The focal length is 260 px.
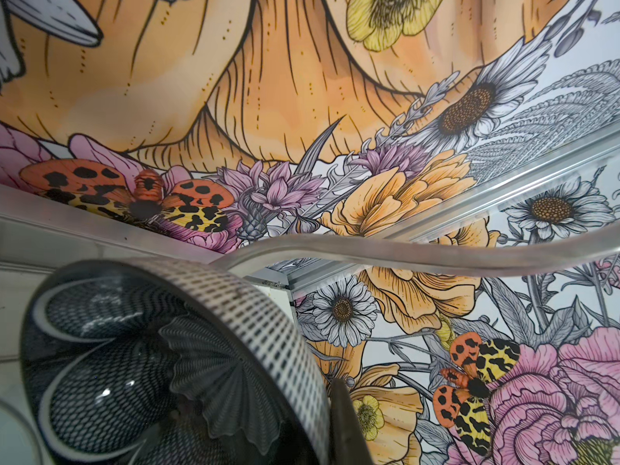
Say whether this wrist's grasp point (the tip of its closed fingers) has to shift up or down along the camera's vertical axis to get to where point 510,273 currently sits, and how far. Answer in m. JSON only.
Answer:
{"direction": "up", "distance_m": 0.040}

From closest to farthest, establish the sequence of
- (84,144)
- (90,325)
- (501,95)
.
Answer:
(90,325)
(84,144)
(501,95)

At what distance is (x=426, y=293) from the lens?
1.395 ft

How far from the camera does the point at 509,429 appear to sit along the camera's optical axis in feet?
1.100

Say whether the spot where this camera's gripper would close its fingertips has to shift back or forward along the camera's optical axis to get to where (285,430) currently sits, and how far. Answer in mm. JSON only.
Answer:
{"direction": "back", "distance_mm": 25}

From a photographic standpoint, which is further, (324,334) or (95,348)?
(324,334)

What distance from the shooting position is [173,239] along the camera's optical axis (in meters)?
0.280

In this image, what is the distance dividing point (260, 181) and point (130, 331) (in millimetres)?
164

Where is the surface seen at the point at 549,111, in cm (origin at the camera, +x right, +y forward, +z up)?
(27.3, 29.0, 12.9)

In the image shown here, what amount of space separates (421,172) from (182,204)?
27.0 cm

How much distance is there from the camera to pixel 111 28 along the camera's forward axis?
127 millimetres

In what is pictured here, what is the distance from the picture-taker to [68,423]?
97mm

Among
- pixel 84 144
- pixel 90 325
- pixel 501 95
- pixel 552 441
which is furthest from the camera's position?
pixel 552 441

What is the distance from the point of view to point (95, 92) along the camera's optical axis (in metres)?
0.147

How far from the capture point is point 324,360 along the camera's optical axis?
0.464 m

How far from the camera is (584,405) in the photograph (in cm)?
31.2

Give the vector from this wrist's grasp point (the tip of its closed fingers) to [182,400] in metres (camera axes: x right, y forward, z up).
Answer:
(-0.061, 0.026, -0.016)

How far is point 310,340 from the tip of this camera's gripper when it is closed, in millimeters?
417

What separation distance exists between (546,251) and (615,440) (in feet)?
1.387

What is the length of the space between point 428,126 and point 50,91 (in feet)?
0.888

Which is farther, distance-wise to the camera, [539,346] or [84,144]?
[539,346]

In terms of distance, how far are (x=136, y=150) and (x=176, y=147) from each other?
0.93 inches

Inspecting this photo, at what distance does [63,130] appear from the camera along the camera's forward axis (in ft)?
0.524

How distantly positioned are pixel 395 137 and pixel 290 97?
11.8 cm

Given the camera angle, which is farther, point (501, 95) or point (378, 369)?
point (378, 369)

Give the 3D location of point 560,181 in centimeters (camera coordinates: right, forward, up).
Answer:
(38.7, 38.6, 7.3)

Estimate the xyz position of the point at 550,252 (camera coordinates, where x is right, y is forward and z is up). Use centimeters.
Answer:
(9.2, 9.4, -0.7)
